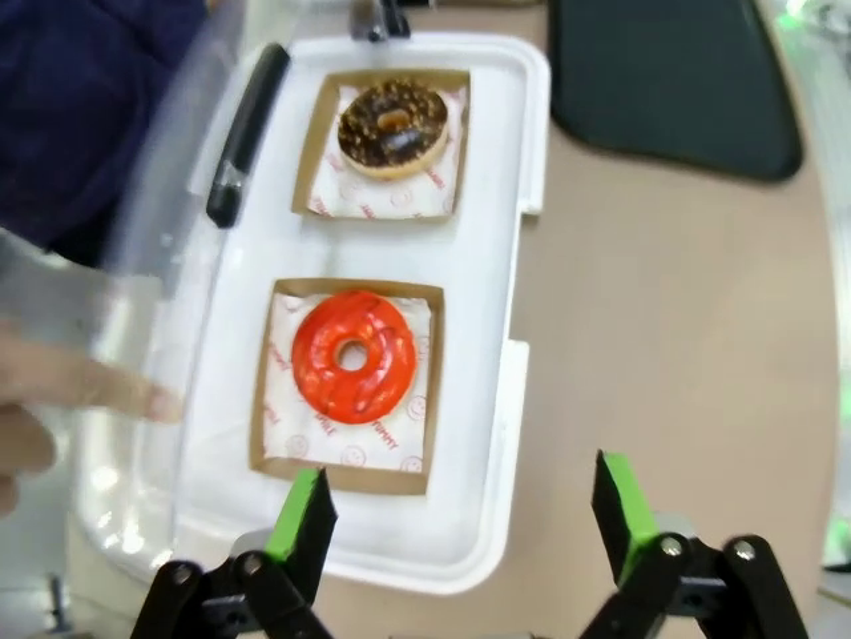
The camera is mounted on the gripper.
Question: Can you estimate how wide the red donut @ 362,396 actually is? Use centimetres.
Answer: 8.6

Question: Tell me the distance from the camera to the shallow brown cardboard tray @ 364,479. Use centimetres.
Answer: 32.4

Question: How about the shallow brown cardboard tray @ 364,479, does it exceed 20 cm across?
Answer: No.

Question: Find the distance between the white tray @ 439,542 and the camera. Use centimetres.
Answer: 32.3

